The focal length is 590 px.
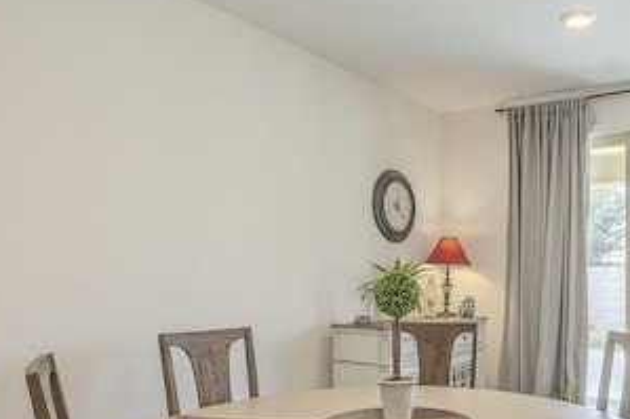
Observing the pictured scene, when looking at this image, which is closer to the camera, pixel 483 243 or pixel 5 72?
pixel 5 72

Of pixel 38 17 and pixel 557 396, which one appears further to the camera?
pixel 557 396

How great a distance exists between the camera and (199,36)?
9.86 feet

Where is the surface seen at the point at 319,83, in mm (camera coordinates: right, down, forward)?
(58, -699, 3569)

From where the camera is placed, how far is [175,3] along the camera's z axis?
2.94m

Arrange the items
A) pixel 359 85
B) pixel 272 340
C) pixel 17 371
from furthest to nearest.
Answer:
pixel 359 85 > pixel 272 340 > pixel 17 371

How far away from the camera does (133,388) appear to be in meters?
2.57

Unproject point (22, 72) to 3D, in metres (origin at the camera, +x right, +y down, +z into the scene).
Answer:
(-0.98, -0.45, 2.44)

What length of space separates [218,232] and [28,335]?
0.91 metres

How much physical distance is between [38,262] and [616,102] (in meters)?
3.25

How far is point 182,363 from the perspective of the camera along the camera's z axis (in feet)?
8.99

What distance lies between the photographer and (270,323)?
10.3 feet

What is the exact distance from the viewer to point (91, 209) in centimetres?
255

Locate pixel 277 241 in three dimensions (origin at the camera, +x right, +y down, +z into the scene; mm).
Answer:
(-174, 179, 3239)

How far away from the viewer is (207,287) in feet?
9.51

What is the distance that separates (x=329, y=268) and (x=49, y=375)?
201 cm

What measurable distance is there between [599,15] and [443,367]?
181cm

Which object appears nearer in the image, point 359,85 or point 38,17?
point 38,17

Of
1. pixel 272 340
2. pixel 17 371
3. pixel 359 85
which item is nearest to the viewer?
pixel 17 371

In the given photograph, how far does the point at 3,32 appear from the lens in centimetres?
242

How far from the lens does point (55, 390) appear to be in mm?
1630

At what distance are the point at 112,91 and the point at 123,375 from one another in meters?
1.14

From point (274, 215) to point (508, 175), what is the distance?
1.75 m
